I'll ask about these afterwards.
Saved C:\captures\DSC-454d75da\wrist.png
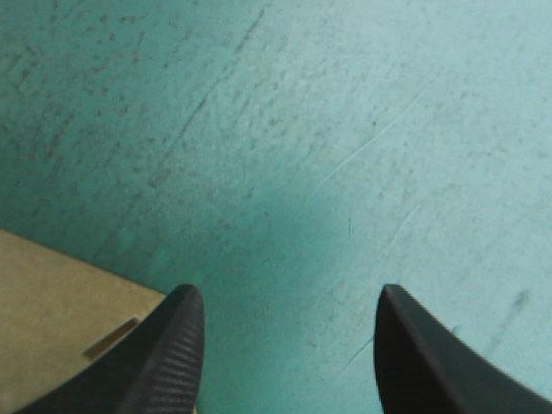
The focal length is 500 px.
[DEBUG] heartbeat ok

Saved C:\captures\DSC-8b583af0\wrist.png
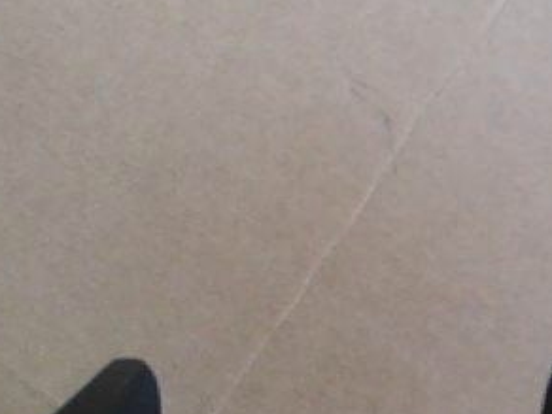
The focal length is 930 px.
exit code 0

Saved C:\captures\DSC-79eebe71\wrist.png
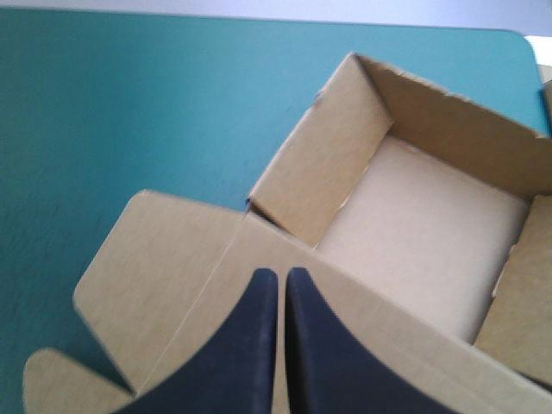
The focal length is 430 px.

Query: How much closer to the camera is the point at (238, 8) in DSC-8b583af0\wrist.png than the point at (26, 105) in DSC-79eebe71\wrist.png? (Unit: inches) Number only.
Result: 12
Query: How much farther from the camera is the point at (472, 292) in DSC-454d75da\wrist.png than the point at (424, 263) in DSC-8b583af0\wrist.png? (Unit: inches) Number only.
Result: 2
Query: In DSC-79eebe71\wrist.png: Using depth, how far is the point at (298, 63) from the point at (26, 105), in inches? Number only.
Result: 13
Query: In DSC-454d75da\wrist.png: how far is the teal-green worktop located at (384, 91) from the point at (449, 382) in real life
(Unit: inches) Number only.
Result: 8
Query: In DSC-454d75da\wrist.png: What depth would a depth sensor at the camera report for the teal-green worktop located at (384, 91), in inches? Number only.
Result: 10
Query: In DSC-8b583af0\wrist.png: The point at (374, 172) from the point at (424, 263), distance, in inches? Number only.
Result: 1
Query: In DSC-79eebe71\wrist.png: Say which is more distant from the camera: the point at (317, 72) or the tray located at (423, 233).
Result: point at (317, 72)
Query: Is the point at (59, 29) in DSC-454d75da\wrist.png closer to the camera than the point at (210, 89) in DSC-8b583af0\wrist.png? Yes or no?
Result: No
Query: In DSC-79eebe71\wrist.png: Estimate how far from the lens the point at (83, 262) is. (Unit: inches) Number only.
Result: 17
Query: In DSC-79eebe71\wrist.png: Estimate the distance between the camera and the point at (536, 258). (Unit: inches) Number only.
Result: 16
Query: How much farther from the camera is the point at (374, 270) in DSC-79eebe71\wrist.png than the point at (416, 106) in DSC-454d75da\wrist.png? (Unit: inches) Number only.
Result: 7
